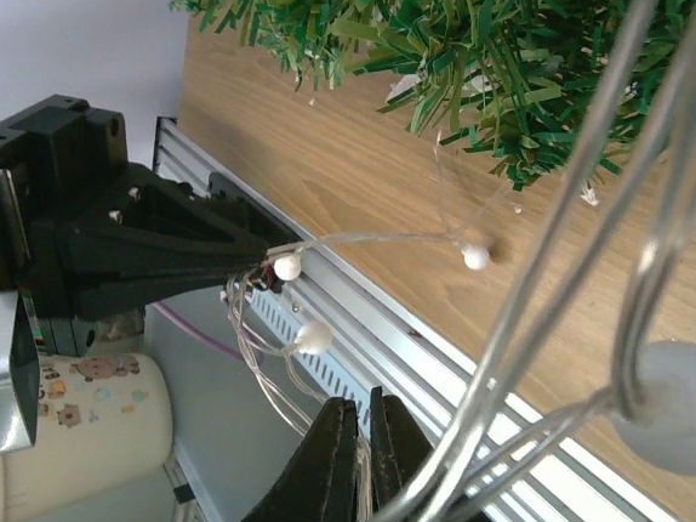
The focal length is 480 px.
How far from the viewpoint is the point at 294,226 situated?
48.5 centimetres

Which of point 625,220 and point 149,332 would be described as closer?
point 625,220

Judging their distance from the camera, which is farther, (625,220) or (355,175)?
(355,175)

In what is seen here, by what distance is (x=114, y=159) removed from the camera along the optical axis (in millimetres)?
215

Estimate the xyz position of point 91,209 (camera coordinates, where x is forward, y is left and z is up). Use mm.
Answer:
(190, 102, 20)

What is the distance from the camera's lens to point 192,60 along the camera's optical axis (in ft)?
2.125

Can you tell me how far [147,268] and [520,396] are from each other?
0.234 meters

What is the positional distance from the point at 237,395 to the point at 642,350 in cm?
49.0

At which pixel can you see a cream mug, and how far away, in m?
(80, 443), 0.687 m

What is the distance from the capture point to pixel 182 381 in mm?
761

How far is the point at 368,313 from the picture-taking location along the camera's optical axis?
407 mm

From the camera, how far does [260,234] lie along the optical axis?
0.516 metres

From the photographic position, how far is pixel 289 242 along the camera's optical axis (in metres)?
0.478

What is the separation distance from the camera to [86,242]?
18.0cm

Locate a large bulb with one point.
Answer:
[682,407]

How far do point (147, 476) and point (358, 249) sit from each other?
25.64 inches

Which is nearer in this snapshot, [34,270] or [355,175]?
[34,270]

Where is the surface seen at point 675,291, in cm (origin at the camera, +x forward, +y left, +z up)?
(22.8, -16.2, -1.5)

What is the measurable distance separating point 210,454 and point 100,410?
18.1 cm
